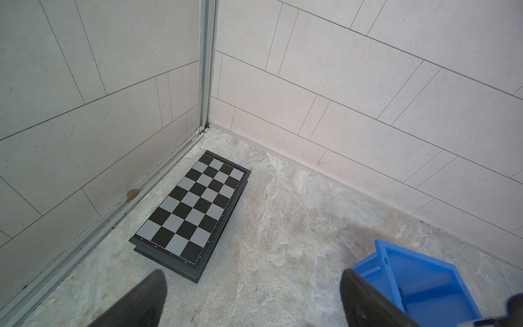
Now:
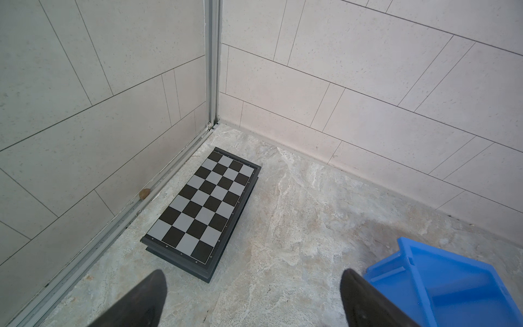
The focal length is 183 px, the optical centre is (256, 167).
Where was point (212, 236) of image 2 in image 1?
[201, 237]
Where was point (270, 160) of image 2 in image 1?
[259, 164]
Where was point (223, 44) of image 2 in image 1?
[217, 51]
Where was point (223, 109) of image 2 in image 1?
[215, 114]
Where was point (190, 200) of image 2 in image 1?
[181, 201]
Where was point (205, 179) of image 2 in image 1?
[196, 181]
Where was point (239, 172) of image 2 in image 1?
[229, 176]
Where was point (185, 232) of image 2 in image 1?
[175, 233]
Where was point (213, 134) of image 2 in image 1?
[204, 137]
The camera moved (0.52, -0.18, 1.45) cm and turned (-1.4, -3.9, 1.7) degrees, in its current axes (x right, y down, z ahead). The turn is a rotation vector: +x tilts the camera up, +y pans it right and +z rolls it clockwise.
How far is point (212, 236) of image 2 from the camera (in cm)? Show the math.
In image 1: (201, 237)
Lens distortion: small
Without the rotation = (201, 237) rotated by (1.4, 3.9, -1.7) degrees = (217, 232)
Parallax in x = 217 − 212 = 5 px, too small to triangulate
Depth ≈ 30.5 cm
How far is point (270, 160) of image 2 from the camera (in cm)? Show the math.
In image 1: (259, 164)
Lens distortion: small
Without the rotation = (259, 164) rotated by (1.4, 3.9, -1.7) degrees = (271, 159)
Parallax in x = 271 − 270 = 1 px, too small to triangulate
Depth ≈ 49.2 cm
